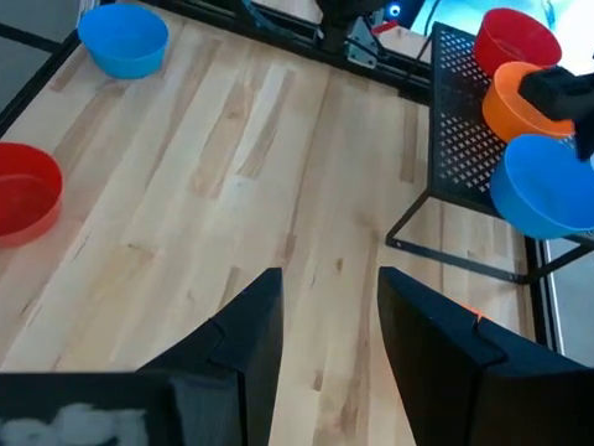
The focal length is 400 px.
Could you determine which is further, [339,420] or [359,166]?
[359,166]

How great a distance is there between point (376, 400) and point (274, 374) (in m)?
0.397

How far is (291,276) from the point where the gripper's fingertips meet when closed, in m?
0.384

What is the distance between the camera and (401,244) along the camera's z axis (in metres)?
0.547

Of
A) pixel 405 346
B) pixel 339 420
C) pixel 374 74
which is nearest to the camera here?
pixel 405 346

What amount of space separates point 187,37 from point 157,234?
36.1cm

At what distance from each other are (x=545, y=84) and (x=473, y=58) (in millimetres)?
270

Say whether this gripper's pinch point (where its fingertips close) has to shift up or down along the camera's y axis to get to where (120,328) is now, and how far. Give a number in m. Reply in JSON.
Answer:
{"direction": "down", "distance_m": 0.092}

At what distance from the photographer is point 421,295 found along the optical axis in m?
0.087

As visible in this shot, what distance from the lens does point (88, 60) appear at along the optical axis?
1.913ft

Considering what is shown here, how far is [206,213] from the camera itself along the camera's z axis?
1.659 ft

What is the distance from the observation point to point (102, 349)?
405 millimetres

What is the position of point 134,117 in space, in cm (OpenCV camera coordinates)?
(-22.3, -14.5, 55.3)

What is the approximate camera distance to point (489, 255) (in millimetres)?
574

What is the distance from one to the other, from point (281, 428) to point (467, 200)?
0.306m

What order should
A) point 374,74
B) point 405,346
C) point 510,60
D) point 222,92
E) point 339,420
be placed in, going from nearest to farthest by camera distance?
point 405,346, point 339,420, point 510,60, point 222,92, point 374,74

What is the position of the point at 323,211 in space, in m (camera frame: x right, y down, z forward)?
(0.036, -0.016, 0.547)

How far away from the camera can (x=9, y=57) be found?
5.183 feet

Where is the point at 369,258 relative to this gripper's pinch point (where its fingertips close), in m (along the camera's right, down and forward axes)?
(0.083, 0.028, 0.418)

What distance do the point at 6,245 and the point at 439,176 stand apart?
46.8 centimetres

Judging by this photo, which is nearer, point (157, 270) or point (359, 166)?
point (157, 270)

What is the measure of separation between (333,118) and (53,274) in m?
0.438

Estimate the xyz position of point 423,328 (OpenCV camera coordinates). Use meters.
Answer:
(0.025, 0.021, 0.079)

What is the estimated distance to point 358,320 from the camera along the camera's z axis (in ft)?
1.582

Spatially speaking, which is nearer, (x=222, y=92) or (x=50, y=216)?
(x=50, y=216)

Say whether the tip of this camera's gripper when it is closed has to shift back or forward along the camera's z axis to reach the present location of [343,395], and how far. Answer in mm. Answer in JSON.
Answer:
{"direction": "forward", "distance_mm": 327}

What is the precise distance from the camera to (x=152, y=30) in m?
0.594
